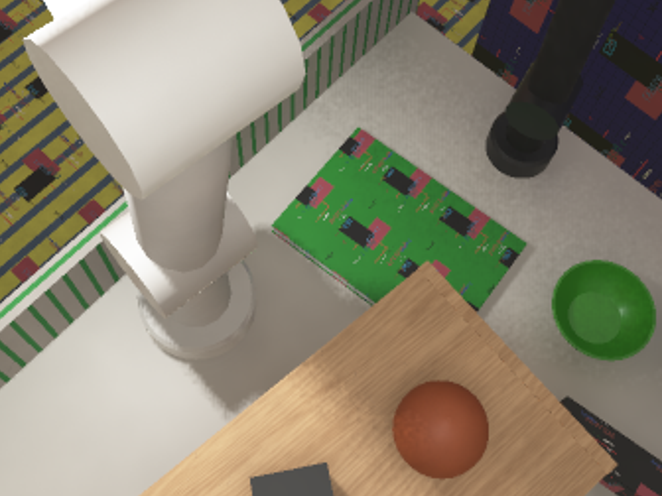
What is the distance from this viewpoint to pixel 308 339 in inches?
34.95

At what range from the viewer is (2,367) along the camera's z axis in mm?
827

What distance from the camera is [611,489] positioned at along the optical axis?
83.9cm

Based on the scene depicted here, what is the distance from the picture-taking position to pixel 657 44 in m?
1.169

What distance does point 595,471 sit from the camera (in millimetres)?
540

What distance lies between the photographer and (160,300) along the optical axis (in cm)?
69.1

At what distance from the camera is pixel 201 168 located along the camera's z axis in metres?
0.468

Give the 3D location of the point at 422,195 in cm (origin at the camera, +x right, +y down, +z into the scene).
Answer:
(9.9, -5.7, 93.5)

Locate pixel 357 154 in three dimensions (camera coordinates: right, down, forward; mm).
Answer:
(29, -103, 950)

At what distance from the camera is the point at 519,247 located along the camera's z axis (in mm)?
917

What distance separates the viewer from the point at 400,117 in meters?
0.988
